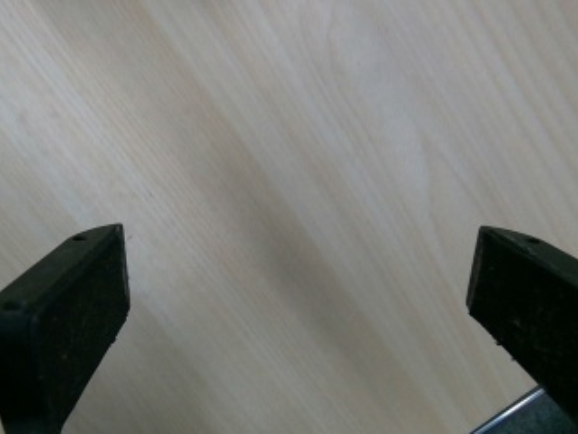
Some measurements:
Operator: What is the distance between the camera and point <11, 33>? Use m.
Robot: Close to 0.153 m.
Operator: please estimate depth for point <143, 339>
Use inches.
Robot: The camera is 7.1 in from point <143, 339>.
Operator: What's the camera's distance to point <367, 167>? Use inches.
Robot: It's roughly 7.3 in from the lens.
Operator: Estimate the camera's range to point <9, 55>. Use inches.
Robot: That's 6.1 in.
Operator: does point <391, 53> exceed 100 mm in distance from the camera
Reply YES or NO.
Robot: YES.
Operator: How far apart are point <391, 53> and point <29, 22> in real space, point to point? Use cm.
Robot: My estimate is 15.5 cm.
